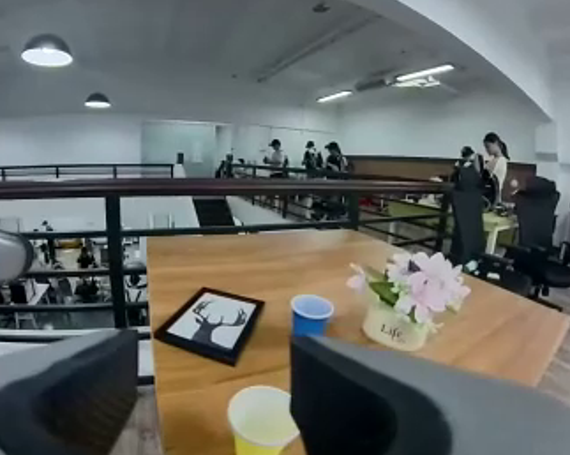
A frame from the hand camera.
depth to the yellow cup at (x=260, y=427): 0.24 meters
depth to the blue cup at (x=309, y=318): 0.45 meters
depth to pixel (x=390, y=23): 3.55 meters
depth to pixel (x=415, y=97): 5.54 meters
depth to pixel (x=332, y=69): 5.49 meters
